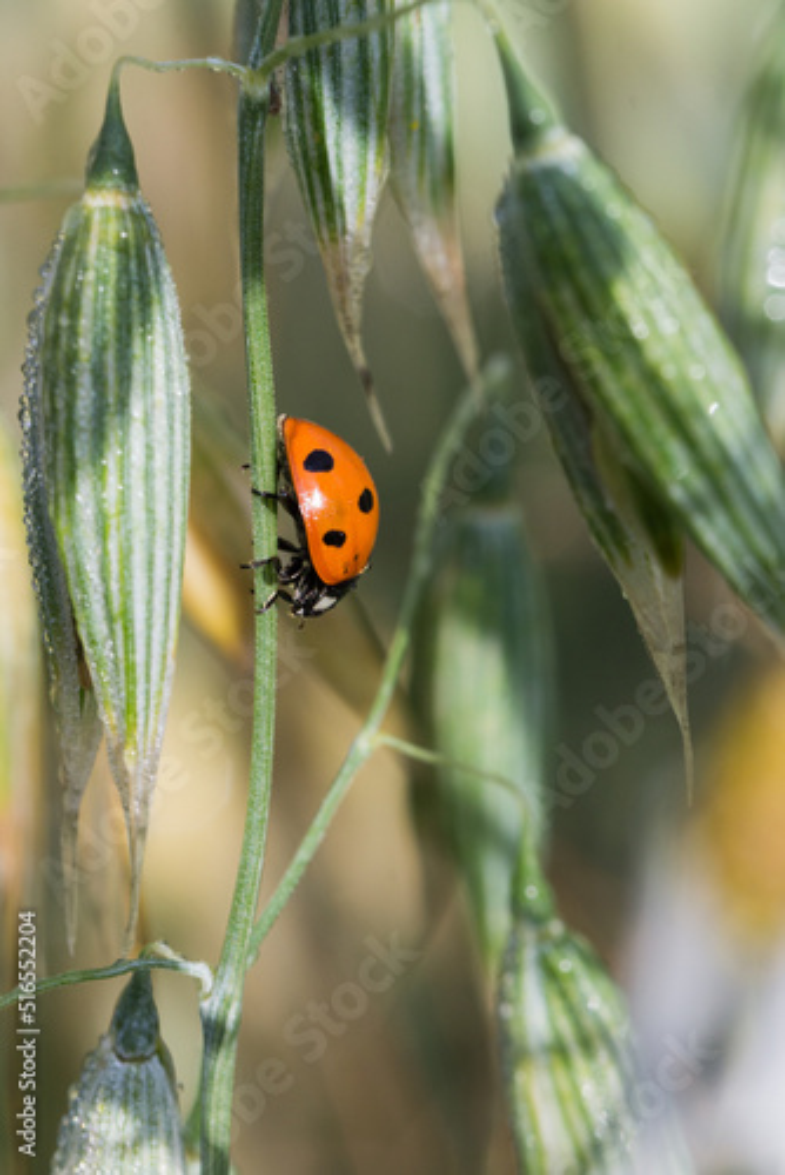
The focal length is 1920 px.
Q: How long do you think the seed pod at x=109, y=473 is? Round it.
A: 1 inch.
